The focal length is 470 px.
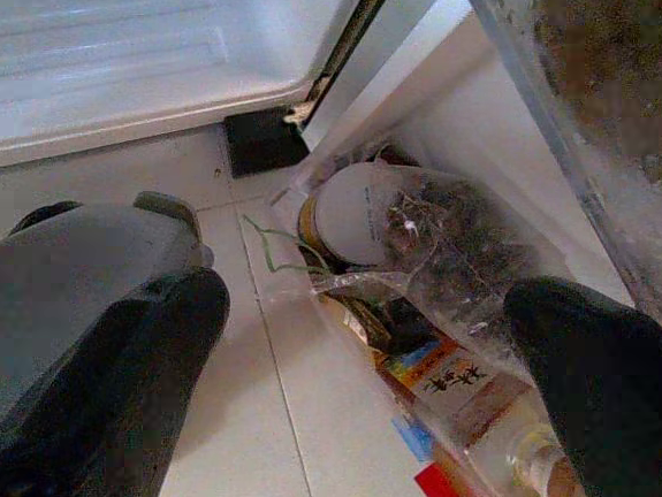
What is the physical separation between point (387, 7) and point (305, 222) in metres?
0.176

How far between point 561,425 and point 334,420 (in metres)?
0.499

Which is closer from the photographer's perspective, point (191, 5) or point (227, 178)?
point (191, 5)

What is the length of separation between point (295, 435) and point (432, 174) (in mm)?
369

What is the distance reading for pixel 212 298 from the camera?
101 mm

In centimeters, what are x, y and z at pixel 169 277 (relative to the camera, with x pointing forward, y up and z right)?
(9.0, -0.6, -3.1)

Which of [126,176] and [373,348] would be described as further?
[126,176]

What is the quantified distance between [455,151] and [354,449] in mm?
392

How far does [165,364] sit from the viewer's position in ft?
0.245

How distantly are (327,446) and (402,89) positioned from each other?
1.395 feet

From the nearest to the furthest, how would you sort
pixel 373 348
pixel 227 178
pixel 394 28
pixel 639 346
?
pixel 639 346 < pixel 394 28 < pixel 373 348 < pixel 227 178

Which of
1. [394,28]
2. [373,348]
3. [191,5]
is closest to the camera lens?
[394,28]

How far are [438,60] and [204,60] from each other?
0.934 ft

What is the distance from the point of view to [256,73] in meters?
0.463

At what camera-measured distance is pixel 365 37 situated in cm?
32.3

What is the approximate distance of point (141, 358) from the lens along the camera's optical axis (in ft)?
0.221

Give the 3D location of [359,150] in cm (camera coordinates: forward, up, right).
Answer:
(40.2, 8.6, 2.5)

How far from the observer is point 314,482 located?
0.547m

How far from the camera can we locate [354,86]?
0.365m

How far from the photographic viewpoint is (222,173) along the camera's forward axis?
542 millimetres

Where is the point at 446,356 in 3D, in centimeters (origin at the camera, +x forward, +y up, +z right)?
(33.1, -7.6, 8.1)

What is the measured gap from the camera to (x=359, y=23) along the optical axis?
13.17 inches

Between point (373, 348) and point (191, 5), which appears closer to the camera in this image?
point (373, 348)
